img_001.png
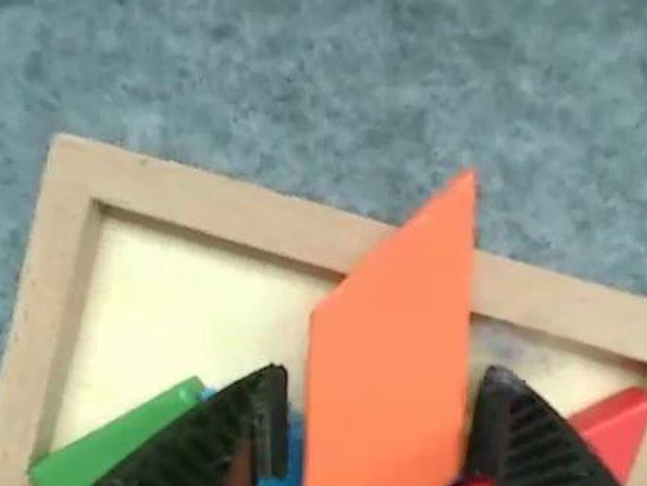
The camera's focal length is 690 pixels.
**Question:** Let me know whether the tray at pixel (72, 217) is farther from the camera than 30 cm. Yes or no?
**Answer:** No

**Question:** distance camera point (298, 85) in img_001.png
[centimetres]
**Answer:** About 12.5 cm from the camera.

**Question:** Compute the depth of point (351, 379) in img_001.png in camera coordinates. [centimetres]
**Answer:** It's about 10.9 cm away.

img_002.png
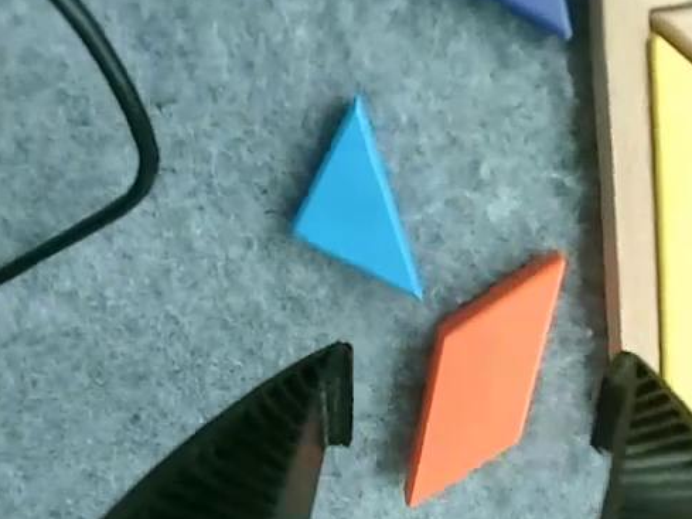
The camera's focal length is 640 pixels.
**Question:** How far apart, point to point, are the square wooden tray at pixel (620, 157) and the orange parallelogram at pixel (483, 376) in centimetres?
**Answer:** Just about 6.0 cm.

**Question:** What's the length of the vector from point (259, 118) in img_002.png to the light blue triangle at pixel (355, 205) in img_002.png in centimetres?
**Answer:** Just about 3.0 cm.

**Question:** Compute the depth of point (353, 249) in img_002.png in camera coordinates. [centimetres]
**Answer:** I'd say 14.5 cm.

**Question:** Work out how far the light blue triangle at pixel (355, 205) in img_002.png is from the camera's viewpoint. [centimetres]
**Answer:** It's about 14.1 cm away.

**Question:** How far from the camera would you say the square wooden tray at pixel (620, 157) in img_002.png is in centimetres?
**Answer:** Its depth is about 13.6 cm.

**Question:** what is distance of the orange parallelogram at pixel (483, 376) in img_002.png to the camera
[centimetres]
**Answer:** Estimated at 15.4 cm.

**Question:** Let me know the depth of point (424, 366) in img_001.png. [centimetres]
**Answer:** It's 10.9 cm away.

